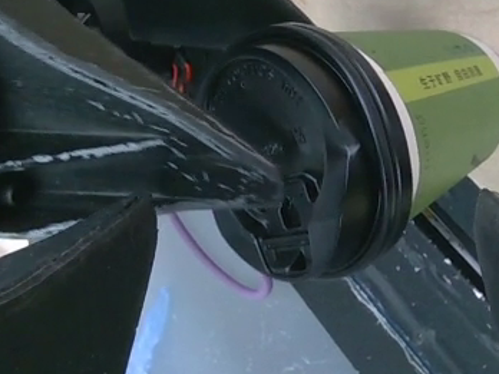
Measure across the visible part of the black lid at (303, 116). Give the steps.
Real span ≈ 7.7 cm
Endpoints: (291, 25), (324, 275)
Span in the image = √((324 − 291)² + (275 − 25)²) = 252 px
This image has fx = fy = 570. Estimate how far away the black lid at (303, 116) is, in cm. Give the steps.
Distance from the camera = focal length × real span / span in the image = 570 × 7.7 / 252 = 17.4 cm
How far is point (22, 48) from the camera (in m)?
0.119
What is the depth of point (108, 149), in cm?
14.4
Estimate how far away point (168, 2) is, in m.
0.220
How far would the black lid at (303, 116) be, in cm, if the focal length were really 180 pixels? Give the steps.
Distance from the camera = focal length × real span / span in the image = 180 × 7.7 / 252 = 5.5 cm
